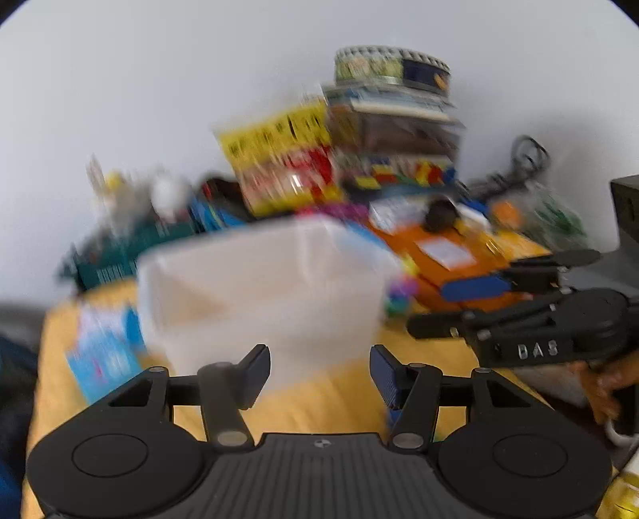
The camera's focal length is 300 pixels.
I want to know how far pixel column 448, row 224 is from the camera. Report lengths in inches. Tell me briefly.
Looking through the camera, pixel column 448, row 224 is about 20.1 inches away.

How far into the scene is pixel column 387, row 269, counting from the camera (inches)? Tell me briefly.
Measured from the camera, pixel column 387, row 269 is 12.0 inches away.

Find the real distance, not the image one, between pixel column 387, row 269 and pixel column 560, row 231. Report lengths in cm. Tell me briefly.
Pixel column 387, row 269 and pixel column 560, row 231 are 34.8 centimetres apart.

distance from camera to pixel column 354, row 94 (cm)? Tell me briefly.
Pixel column 354, row 94 is at a depth of 46.2 centimetres.

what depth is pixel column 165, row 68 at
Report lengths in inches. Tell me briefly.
The z-distance from the camera to pixel column 165, row 68 is 17.9 inches.

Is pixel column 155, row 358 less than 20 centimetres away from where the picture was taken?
No.

